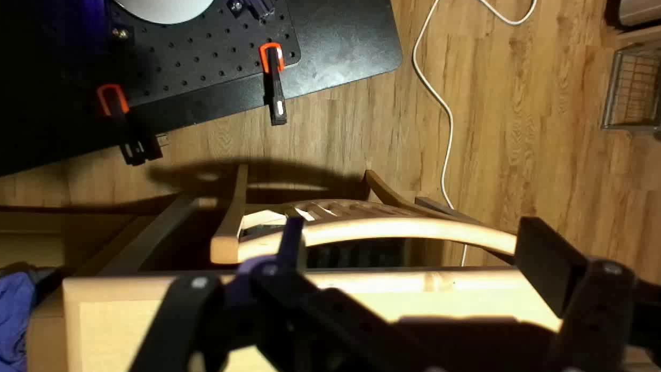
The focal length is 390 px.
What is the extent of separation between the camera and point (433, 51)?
1.32 meters

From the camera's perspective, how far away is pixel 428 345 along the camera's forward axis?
0.08 m

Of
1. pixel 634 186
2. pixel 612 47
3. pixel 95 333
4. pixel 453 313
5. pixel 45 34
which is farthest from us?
pixel 634 186

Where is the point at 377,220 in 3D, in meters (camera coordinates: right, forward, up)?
(0.059, 0.492, -0.043)

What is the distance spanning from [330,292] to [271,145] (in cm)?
119.9

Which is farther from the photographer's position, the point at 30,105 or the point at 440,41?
the point at 440,41

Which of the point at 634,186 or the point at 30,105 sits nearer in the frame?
the point at 30,105

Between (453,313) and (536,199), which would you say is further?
(536,199)

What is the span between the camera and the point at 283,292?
0.342 feet

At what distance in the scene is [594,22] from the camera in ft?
4.68

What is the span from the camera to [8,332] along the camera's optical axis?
68.1 centimetres

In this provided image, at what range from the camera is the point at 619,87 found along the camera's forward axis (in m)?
1.50

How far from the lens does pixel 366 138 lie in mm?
1329

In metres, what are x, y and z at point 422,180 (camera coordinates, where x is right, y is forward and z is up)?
(0.329, 1.394, 0.020)

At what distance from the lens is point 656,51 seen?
4.941 ft

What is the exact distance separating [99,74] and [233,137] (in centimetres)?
72.7

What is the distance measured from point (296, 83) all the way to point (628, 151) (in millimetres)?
1615

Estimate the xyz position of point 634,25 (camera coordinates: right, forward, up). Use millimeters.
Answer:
(1128, 1439, 598)

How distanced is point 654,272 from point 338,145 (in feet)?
5.14

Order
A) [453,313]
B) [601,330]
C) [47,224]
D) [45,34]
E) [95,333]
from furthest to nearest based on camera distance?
[47,224] → [453,313] → [95,333] → [45,34] → [601,330]

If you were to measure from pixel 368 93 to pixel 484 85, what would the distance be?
43.1 cm

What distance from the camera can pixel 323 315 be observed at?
0.09 metres

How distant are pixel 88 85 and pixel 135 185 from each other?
0.76 metres
